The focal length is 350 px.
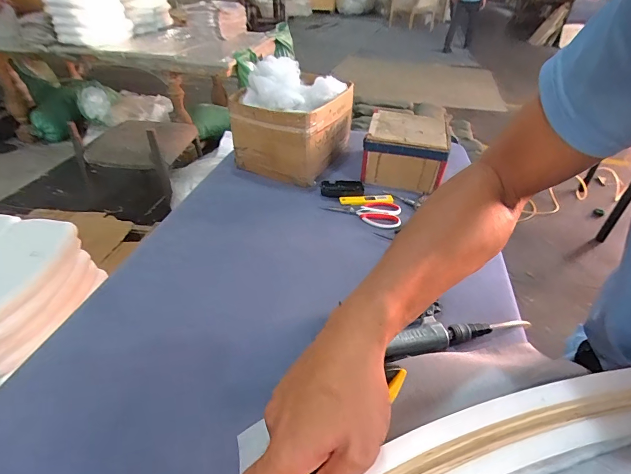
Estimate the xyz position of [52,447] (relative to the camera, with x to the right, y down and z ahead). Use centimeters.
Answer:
(-32.5, 25.9, 43.4)

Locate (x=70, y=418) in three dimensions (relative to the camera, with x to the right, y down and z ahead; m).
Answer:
(-0.319, 0.237, 0.459)

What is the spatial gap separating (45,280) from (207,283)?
29.27 inches

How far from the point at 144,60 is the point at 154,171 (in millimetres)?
934

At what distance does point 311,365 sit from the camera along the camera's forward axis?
9.26 inches

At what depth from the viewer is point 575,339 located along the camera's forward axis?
1.603ft

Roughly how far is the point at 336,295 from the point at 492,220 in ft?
1.240

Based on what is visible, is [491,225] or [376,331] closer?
[376,331]

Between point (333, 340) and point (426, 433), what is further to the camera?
point (426, 433)

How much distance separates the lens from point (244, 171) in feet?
3.321

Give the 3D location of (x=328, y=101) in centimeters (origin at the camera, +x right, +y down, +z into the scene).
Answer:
(3.2, -33.9, 88.1)

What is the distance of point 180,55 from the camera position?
2313 millimetres

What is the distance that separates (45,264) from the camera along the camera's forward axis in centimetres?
112.7

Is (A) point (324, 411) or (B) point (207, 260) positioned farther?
(B) point (207, 260)

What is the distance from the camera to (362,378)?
219mm

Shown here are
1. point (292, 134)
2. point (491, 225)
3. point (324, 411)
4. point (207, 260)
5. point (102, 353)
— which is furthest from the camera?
point (292, 134)

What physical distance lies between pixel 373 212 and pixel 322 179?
0.183 m

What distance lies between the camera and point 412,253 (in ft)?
0.958

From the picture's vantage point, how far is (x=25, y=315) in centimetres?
101.9

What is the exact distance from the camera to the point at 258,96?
91.7 centimetres

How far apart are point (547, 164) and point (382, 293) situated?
177 mm

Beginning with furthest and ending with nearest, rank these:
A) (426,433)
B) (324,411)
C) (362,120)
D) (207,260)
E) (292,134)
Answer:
(362,120)
(292,134)
(207,260)
(426,433)
(324,411)

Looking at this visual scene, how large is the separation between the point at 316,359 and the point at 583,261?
7.430 feet
